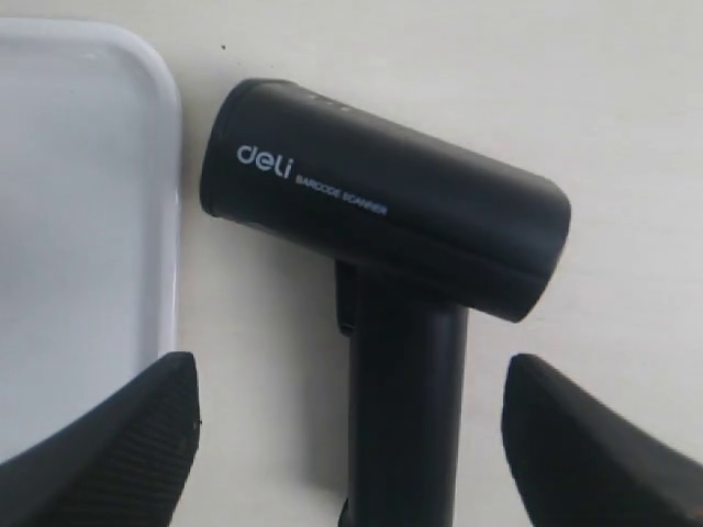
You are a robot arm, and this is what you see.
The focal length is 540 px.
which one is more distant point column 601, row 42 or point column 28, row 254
Point column 28, row 254.
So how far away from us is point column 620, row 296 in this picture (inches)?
7.6 inches.
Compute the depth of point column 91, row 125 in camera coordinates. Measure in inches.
8.6 inches.
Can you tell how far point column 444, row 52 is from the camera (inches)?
7.6 inches.
